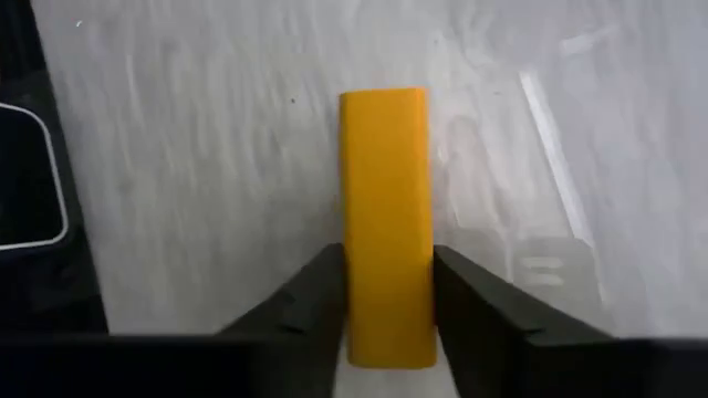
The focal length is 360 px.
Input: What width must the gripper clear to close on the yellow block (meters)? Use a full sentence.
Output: The yellow block has a width of 0.022 metres.
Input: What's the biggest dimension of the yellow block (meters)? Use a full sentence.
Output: Physically, the yellow block is about 0.070 metres in length.
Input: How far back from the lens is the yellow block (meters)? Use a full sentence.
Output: The yellow block has a depth from the camera of 0.093 metres.
